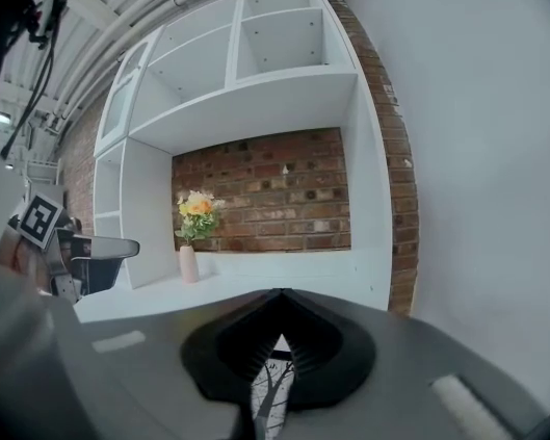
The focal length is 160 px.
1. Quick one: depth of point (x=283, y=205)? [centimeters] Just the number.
59.6
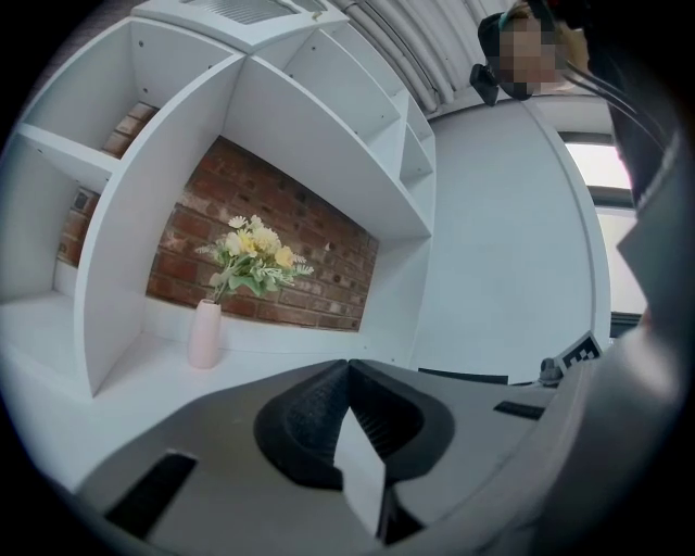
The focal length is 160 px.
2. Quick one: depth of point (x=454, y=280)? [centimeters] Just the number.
74.0
